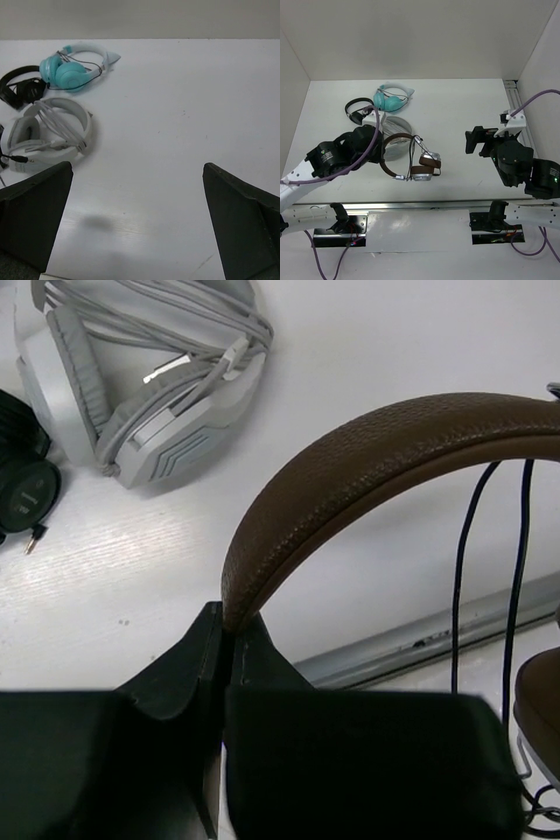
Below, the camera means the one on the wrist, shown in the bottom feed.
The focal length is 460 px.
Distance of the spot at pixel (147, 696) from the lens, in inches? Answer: 3.0 in
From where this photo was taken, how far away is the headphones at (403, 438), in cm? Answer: 10.1 cm
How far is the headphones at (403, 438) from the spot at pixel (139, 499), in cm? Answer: 33.4 cm
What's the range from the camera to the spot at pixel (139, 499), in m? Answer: 0.397 m
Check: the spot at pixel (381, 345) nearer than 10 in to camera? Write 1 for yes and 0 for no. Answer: 0
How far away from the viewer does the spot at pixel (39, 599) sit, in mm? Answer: 383 mm
